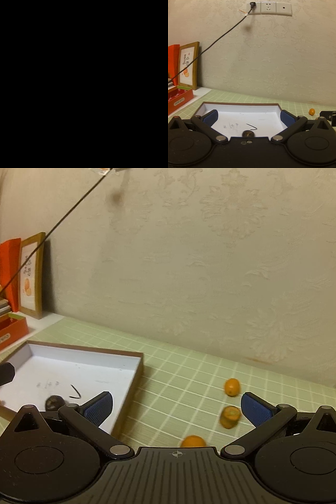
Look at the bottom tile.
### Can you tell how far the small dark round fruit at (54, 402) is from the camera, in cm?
27.5 cm

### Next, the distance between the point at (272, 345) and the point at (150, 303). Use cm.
32.7 cm

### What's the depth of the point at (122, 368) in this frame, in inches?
15.9 in

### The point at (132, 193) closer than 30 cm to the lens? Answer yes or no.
no

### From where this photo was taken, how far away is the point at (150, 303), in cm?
51.7 cm

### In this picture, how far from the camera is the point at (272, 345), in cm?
40.9 cm

